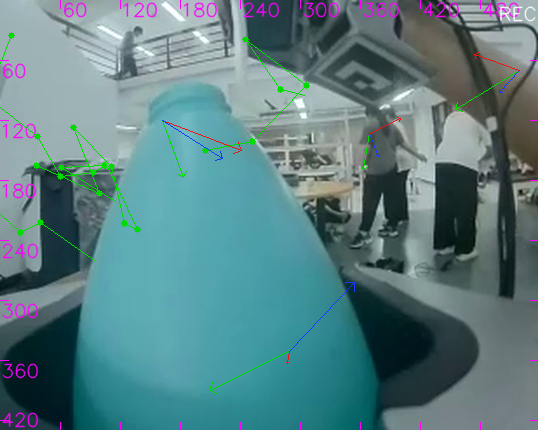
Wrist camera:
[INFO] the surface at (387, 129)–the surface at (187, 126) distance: 2.61 metres
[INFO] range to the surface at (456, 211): 1.92 metres
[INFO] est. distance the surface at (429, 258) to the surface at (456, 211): 0.45 metres
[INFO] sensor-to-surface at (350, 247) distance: 2.60 metres
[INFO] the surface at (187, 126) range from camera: 0.08 metres
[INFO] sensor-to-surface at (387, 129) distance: 2.31 metres
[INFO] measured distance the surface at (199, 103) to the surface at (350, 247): 2.67 metres
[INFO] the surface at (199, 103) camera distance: 0.08 metres
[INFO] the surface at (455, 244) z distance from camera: 2.08 metres
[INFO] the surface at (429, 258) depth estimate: 2.15 metres
